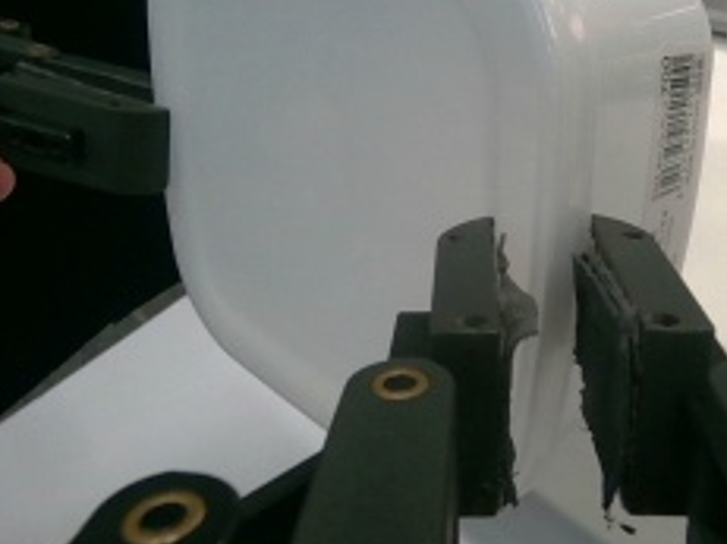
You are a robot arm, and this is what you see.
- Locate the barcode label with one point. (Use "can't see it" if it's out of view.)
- (678, 127)
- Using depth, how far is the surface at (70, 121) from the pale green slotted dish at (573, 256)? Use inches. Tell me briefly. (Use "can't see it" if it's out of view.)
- can't see it
